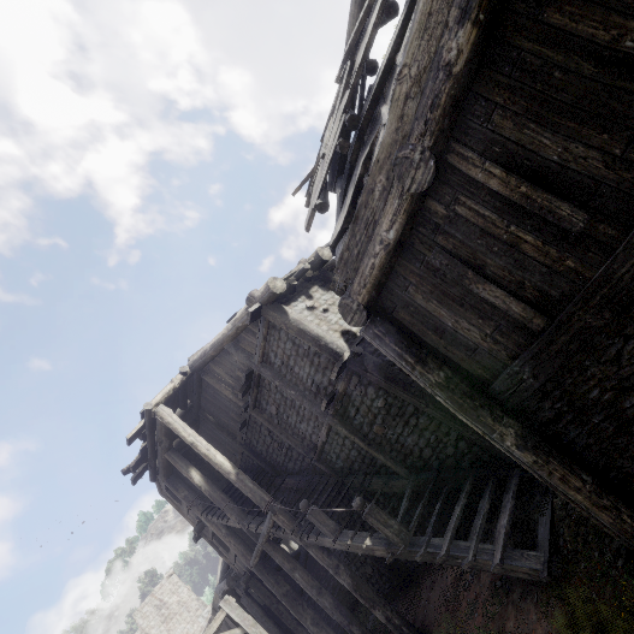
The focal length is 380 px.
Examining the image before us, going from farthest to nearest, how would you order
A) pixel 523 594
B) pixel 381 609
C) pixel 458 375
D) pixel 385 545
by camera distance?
pixel 381 609, pixel 385 545, pixel 523 594, pixel 458 375

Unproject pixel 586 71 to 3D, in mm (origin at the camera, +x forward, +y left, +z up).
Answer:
(3356, -2425, 2209)

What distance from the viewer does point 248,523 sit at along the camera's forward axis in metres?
12.9

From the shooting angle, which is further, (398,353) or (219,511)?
(219,511)

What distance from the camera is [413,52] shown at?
4061mm

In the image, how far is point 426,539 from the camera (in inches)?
329

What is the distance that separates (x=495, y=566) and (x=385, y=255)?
236 inches

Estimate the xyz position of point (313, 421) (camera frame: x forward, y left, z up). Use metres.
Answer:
(12.15, 0.11, -3.25)

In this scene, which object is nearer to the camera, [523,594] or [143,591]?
[523,594]

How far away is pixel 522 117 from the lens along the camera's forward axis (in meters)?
3.79

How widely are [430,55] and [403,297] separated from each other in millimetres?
2997

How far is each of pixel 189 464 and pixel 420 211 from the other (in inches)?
522

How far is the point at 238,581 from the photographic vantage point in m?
16.7

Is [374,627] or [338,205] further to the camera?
[374,627]

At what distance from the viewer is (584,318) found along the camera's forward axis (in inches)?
167

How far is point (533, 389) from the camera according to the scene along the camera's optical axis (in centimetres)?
503

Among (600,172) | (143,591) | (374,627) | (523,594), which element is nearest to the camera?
(600,172)

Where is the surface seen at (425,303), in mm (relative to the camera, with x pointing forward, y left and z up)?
(5475, -1548, 194)

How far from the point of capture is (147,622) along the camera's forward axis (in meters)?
33.2

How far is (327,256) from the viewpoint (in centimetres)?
1226

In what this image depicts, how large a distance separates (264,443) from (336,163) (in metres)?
10.2

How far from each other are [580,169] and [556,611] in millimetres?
6197

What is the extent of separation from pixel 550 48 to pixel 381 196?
7.37ft
